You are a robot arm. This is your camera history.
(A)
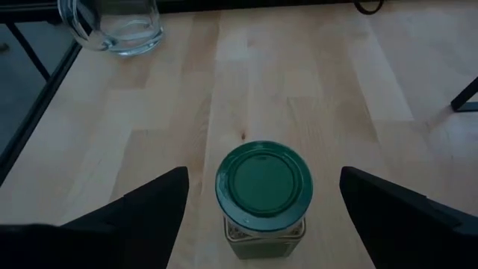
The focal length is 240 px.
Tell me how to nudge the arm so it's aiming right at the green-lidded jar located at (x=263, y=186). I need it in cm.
Left by 0.1 centimetres, down by 0.3 centimetres.
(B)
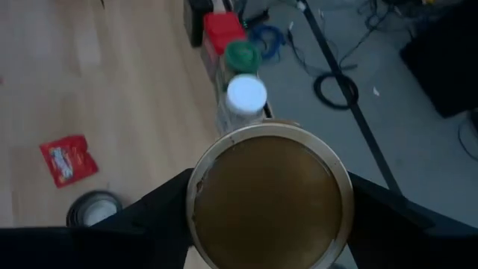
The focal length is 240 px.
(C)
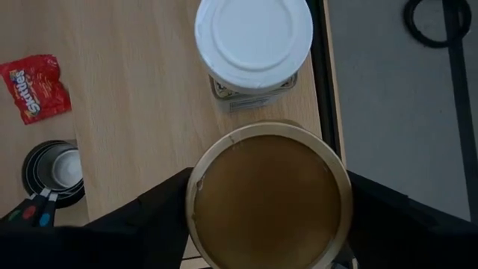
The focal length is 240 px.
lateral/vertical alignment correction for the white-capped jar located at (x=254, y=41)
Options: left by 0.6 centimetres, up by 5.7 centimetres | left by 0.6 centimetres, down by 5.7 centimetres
left by 0.6 centimetres, up by 5.7 centimetres
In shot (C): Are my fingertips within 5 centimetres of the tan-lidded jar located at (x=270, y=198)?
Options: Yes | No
Yes
